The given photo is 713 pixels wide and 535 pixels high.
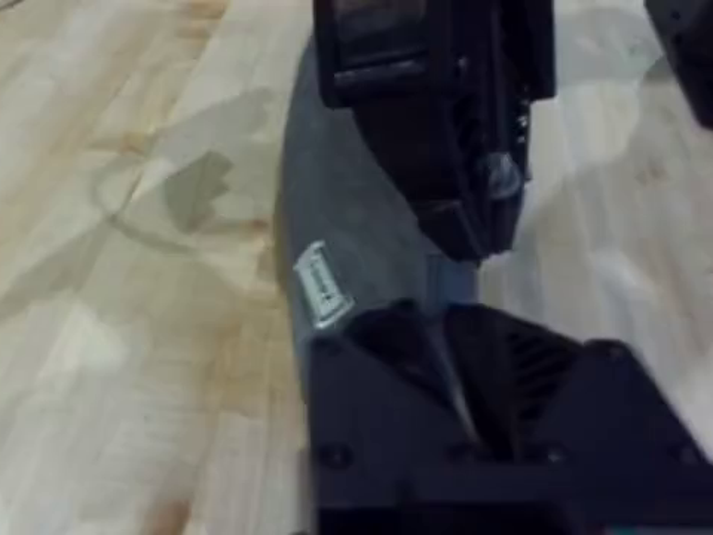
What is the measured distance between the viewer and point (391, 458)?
101 millimetres

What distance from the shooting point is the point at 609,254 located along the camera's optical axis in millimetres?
333

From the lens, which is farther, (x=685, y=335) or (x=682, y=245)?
(x=682, y=245)

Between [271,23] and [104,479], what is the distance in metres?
0.390

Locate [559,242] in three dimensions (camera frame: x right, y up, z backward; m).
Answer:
(0.120, 0.015, -0.335)

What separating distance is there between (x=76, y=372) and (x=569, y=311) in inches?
10.13

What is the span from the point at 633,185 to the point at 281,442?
0.285 meters

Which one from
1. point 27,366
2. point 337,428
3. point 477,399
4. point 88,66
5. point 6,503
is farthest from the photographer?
point 88,66

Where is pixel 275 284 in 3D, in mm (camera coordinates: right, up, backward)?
(-45, -9, -295)

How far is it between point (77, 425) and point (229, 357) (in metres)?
0.075

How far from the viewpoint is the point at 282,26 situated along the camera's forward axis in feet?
1.529

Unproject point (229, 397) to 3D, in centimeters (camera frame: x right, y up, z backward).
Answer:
(-6.0, -6.2, -25.2)

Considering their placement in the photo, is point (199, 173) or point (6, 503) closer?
point (6, 503)

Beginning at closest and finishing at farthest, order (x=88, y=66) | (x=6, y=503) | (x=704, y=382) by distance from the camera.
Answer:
(x=6, y=503)
(x=704, y=382)
(x=88, y=66)

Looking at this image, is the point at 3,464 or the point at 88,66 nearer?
the point at 3,464

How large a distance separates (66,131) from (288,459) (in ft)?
0.901

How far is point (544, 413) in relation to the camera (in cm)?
11.3

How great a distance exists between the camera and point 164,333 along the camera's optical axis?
269mm

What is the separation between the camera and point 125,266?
0.959 ft

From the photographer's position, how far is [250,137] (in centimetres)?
37.0

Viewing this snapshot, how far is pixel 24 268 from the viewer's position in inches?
11.20

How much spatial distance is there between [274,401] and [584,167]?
0.265m

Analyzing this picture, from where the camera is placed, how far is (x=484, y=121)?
15.5 centimetres
